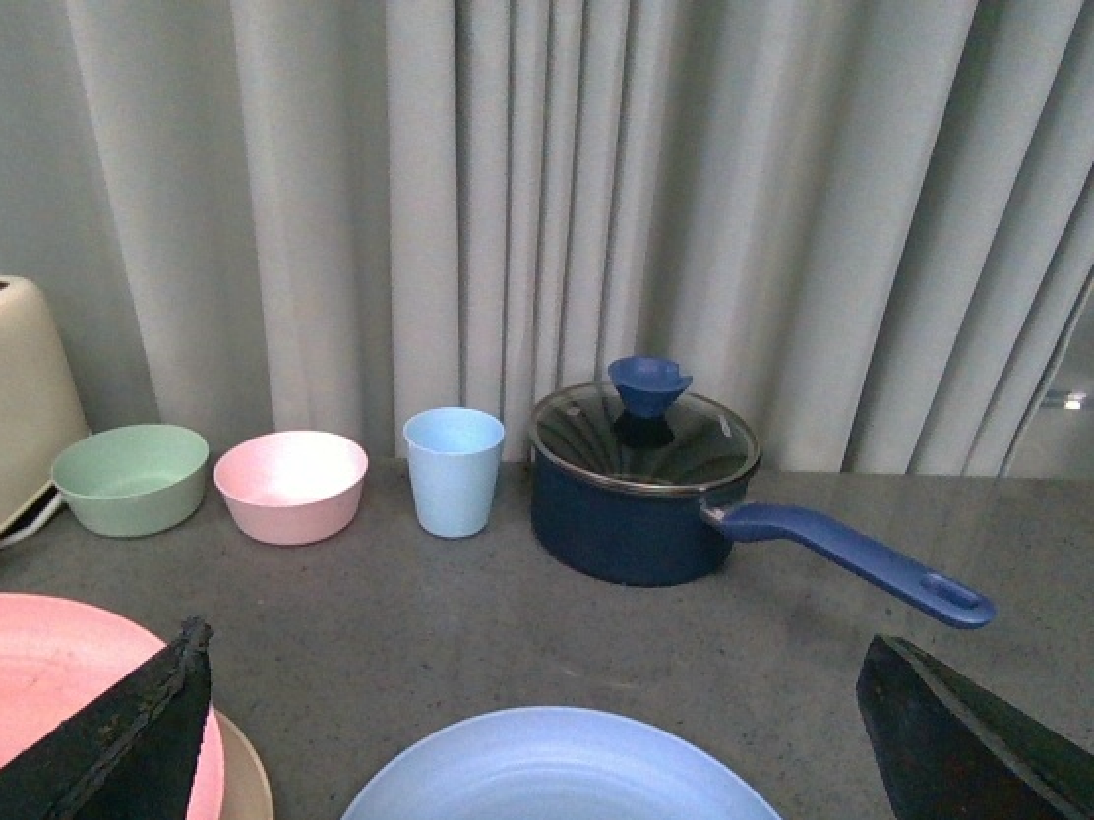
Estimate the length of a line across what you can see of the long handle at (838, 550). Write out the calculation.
Real size ≈ 16.4 cm
Edges: (726, 507), (994, 611)
Apparent size = sqrt((994 - 726)^2 + (611 - 507)^2) = 287 px
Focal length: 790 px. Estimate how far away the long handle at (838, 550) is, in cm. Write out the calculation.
Distance from the camera = focal length * real size / apparent size = 790 * 16.4 / 287 = 45.1 cm
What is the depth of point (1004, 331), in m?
0.642
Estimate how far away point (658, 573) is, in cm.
55.2
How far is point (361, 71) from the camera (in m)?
0.579
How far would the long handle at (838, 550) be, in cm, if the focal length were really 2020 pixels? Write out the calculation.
Distance from the camera = focal length * real size / apparent size = 2020 * 16.4 / 287 = 115.4 cm
